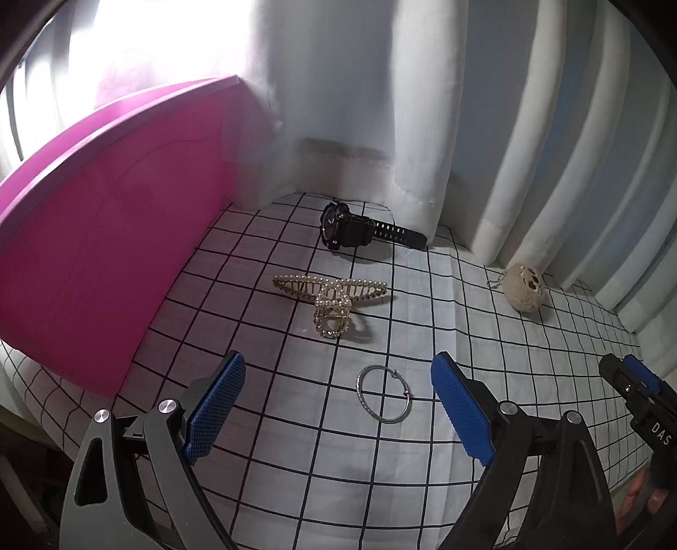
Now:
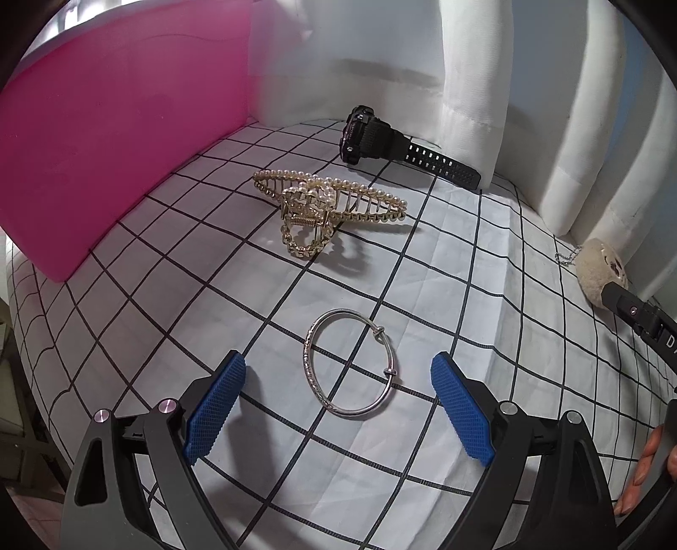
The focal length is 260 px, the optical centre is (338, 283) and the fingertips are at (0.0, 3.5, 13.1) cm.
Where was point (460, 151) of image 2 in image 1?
[411, 222]
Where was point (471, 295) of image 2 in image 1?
[436, 334]
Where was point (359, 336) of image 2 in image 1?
[383, 377]
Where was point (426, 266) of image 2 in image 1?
[406, 323]
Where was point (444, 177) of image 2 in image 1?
[399, 243]
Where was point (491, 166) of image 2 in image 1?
[434, 228]
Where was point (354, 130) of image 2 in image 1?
[338, 228]
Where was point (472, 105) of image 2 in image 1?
[421, 190]
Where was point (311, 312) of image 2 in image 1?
[352, 371]
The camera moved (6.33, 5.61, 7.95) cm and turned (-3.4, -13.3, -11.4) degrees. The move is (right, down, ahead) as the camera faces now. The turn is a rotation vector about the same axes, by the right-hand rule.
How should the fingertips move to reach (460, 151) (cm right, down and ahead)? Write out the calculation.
In image 1: (411, 222)
Lens distortion: too large to triangulate
Depth by eye ≈ 20.6 cm
Right of the camera ≈ 11.7 cm
Down from the camera ≈ -12.6 cm
Offset = (right, down, depth) − fingertips = (11.7, -12.6, 20.6) − (0.0, 3.5, 13.1) = (11.7, -16.1, 7.5) cm
Would closing now pinch that exact spot? no
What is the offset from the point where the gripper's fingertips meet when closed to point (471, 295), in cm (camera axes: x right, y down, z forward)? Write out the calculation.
In image 1: (436, 334)
Lens distortion: too large to triangulate
Depth by eye ≈ 14.8 cm
Right of the camera ≈ 8.3 cm
Down from the camera ≈ 0.8 cm
Offset = (right, down, depth) − fingertips = (8.3, 0.8, 14.8) − (0.0, 3.5, 13.1) = (8.3, -2.7, 1.7) cm
Would closing now pinch that exact spot? no
